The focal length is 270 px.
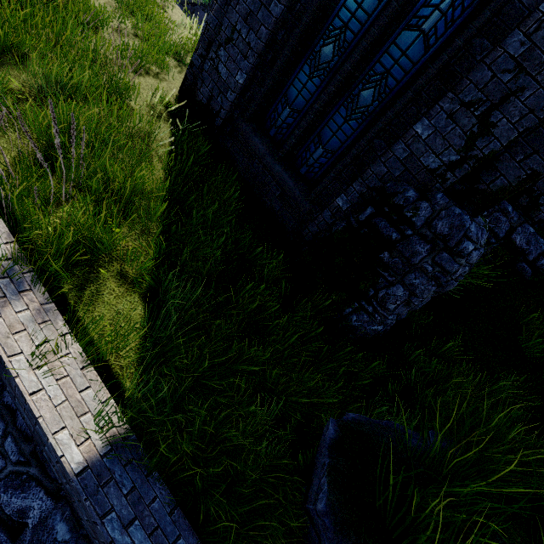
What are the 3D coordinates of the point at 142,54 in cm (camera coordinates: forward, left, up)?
(605, 288, 483)

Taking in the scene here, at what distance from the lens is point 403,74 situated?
13.0 ft

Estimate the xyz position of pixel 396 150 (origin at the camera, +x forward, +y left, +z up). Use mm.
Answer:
(4012, -1837, 1799)

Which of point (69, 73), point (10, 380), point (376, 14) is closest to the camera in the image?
point (10, 380)

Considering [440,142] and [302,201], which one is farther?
[302,201]

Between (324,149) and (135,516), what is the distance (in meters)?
5.41

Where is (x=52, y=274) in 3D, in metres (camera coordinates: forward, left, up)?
(2.98, 2.40, -0.02)

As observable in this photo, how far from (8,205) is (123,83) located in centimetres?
314

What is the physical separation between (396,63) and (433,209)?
2.22m

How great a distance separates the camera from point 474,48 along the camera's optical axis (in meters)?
3.40

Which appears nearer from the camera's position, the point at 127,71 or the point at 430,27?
the point at 430,27

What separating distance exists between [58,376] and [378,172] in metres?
4.70

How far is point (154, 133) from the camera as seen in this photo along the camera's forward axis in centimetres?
465

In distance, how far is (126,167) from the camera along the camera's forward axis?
3855mm

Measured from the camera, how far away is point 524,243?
5539 millimetres

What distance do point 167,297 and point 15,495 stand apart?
91.4 inches

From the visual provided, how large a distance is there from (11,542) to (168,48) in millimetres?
9258

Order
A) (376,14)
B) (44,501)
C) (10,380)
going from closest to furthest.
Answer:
(10,380) < (44,501) < (376,14)

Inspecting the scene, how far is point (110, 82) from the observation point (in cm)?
461

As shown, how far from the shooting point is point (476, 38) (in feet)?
11.1

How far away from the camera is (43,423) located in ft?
7.25

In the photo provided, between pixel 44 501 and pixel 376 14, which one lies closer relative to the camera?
pixel 44 501

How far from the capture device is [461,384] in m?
3.98
